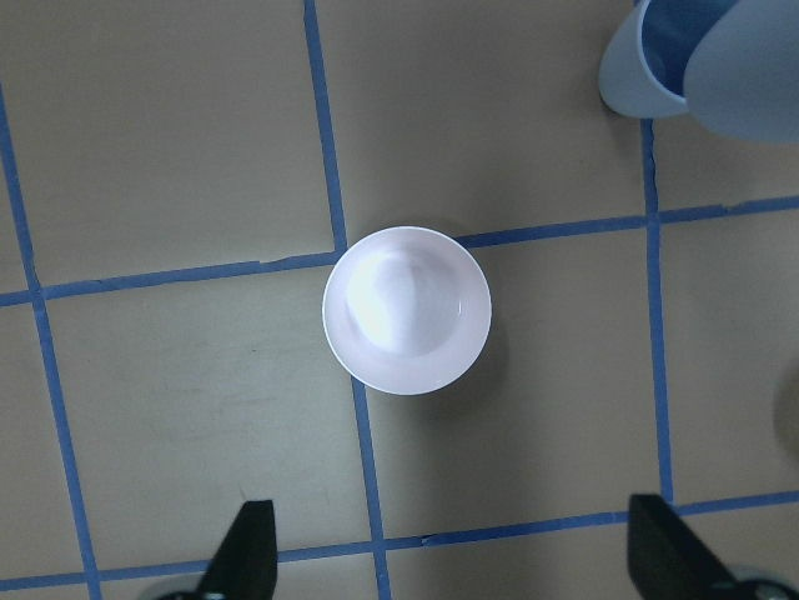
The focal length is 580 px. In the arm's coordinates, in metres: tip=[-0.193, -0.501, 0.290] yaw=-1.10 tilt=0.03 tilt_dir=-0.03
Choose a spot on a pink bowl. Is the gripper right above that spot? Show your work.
Pink bowl: at (407, 309)
Going straight down, the gripper lands at: (417, 341)
Error right in the image ≈ -0.007 m
Error up in the image ≈ 0.026 m
Image right, in the arm's axes = (cos(yaw), sin(yaw)) = (cos(-1.10), sin(-1.10)) = (0.454, -0.891)
Image up, in the arm's axes = (-sin(yaw), cos(yaw)) = (0.891, 0.454)
Move = error right · image right + error up · image up = -0.007 · (0.454, -0.891) + 0.026 · (0.891, 0.454) = (0.020, 0.018) m
New position = tip + move = (-0.193, -0.501) + (0.020, 0.018) = (-0.173, -0.483) m
Distance to move = √(0.020² + 0.018²) = 0.027 m
Lined up (within 0.02 m)? 0.027 ≥ 0.02, so no
